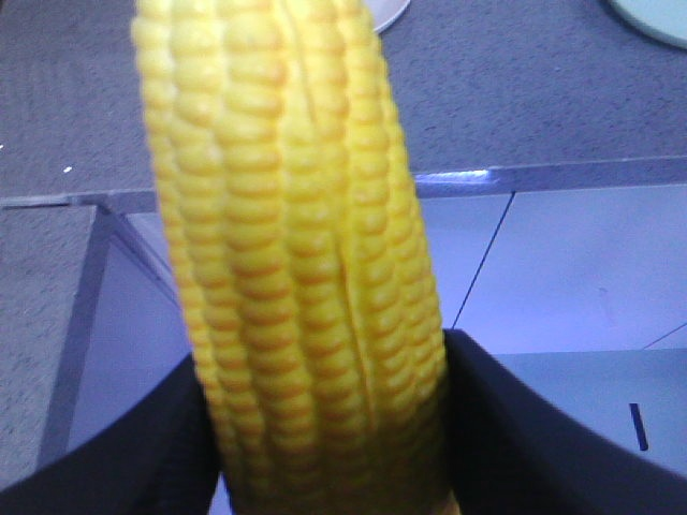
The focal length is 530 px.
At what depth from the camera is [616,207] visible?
1.797 feet

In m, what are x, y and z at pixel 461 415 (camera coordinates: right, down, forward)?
(0.024, 0.032, 0.098)

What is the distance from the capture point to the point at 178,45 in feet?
0.254

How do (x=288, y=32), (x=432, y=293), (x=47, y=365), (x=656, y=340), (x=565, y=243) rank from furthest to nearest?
(x=656, y=340)
(x=565, y=243)
(x=47, y=365)
(x=432, y=293)
(x=288, y=32)

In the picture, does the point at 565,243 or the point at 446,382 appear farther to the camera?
the point at 565,243

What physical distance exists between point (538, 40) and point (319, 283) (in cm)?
52.6

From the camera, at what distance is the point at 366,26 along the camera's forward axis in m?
0.086

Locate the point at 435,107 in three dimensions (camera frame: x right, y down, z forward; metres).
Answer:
(0.099, -0.120, 0.492)

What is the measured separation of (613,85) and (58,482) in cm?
54.6

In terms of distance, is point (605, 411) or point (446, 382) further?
point (605, 411)

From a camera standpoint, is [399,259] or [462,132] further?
[462,132]

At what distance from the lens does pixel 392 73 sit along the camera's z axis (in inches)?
20.17

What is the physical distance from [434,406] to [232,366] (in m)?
0.038

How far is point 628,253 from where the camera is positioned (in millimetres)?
673

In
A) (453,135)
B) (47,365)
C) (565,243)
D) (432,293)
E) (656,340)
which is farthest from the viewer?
(656,340)

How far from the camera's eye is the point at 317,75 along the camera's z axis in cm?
7.9

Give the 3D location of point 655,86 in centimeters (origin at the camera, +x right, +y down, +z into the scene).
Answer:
(30.0, -13.9, 48.8)

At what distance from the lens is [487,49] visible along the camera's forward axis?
0.521 meters

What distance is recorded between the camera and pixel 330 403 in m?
0.088

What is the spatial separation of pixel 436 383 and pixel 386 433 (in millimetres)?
13

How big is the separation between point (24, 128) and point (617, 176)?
0.563m

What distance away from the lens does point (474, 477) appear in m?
0.092

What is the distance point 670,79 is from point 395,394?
53.1cm
